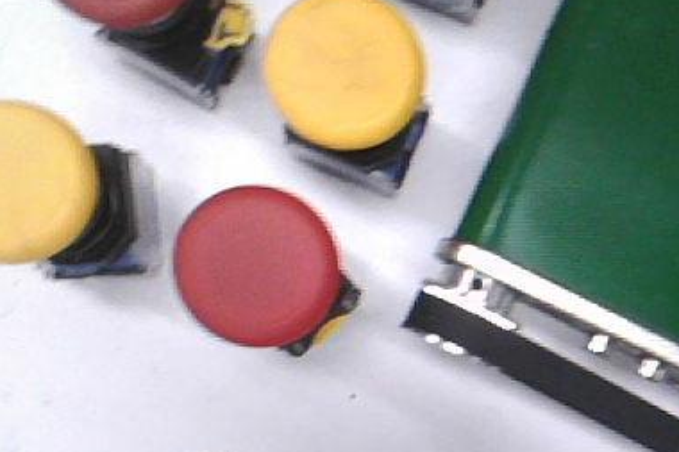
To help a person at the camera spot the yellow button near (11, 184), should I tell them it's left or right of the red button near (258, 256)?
left
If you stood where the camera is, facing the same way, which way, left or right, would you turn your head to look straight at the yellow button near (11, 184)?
left
